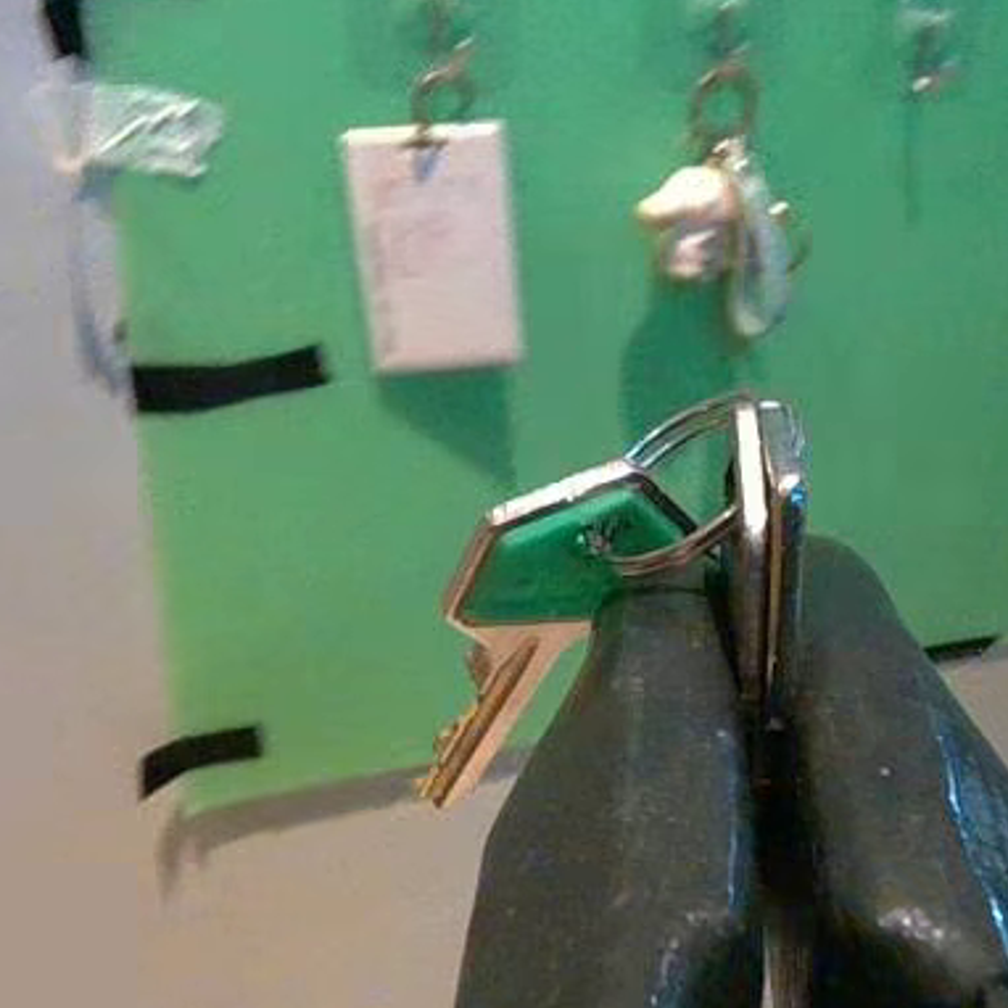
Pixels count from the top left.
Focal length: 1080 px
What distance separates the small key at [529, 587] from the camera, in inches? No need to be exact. In this image, the depth of the small key at [529, 587] is roughly 4 in.
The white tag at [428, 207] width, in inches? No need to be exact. In reality, the white tag at [428, 207] is 2 in wide.
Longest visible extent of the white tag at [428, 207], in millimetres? Along its longest axis, the white tag at [428, 207] measures 64 mm.
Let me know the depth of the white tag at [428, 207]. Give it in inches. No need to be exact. The white tag at [428, 207] lies at roughly 12 in from the camera.
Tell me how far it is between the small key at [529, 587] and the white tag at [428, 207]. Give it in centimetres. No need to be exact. Measured point to point, the small key at [529, 587] and the white tag at [428, 207] are 23 cm apart.
